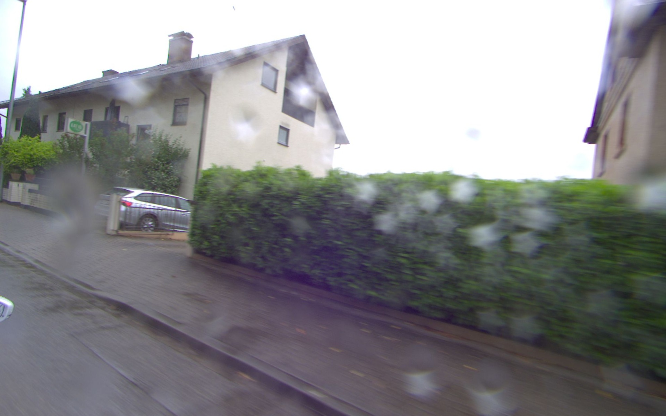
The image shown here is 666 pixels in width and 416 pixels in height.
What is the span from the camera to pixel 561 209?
13.1ft

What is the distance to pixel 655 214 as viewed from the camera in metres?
3.56

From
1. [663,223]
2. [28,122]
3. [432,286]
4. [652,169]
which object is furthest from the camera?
[28,122]

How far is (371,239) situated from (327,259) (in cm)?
85

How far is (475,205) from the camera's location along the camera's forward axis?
4489 millimetres

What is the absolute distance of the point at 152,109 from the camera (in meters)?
18.1

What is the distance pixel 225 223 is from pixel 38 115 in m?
25.2

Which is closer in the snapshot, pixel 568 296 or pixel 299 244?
pixel 568 296

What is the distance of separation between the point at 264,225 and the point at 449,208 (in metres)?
3.22

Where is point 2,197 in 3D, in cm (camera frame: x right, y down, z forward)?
(-1472, -86, 1519)

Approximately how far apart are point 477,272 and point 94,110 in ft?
81.7

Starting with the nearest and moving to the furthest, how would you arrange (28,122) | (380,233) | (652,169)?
1. (380,233)
2. (652,169)
3. (28,122)

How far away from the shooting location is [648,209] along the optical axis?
3619mm

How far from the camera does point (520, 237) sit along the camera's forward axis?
4.12 meters

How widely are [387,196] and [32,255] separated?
273 inches

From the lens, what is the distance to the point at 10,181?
15.5 m

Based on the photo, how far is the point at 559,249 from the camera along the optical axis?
393 cm

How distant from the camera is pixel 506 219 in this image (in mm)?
4215

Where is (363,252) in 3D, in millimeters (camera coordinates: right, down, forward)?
(436, 509, 5158)

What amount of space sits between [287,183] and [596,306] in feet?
15.4

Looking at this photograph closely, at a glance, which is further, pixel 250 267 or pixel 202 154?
pixel 202 154

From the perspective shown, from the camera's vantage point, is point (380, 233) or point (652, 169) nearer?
point (380, 233)

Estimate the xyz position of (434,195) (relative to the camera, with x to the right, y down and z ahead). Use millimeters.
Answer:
(1410, -295, 4842)
